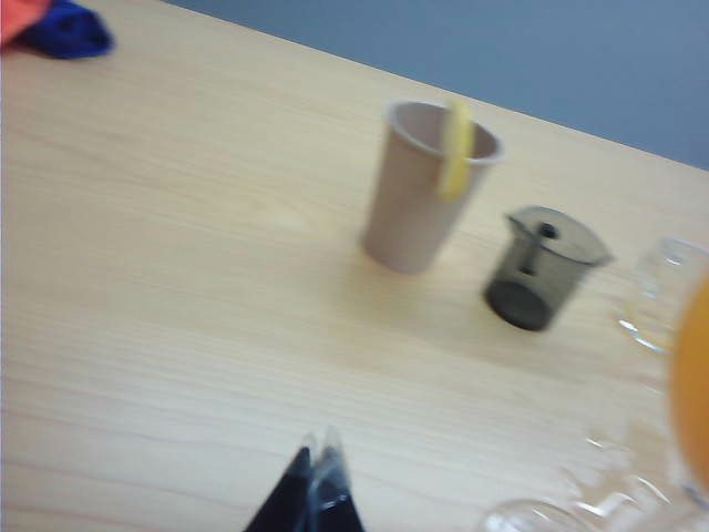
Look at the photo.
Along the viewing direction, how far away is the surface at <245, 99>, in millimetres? About 478 millimetres.
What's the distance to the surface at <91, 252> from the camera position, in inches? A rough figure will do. Looks like 11 inches.
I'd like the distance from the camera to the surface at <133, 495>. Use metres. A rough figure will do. It's 0.19 metres away.
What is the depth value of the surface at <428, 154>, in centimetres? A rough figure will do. It's 27 centimetres away.
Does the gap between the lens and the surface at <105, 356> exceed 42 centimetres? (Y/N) N
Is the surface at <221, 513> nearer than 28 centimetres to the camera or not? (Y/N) Y
